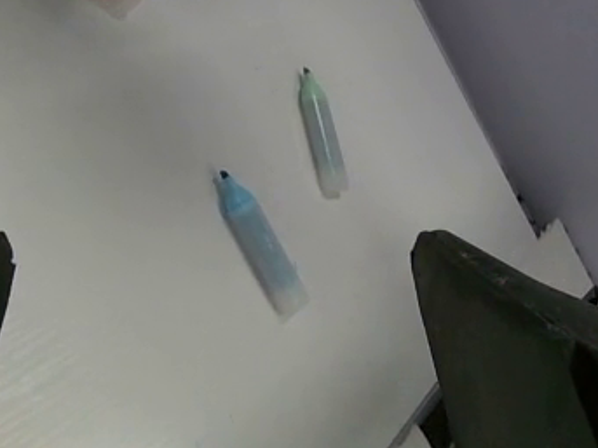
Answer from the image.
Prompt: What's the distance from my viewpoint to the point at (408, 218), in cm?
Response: Its depth is about 59.6 centimeters.

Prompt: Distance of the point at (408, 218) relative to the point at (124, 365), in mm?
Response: Roughly 311 millimeters in a straight line.

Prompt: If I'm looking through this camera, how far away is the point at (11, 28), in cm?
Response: It's about 36.2 centimeters away.

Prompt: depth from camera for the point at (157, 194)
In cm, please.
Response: I'd estimate 40.6 centimeters.

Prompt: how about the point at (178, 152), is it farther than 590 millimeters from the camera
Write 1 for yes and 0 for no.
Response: 0

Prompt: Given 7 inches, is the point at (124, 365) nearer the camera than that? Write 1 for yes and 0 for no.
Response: 0

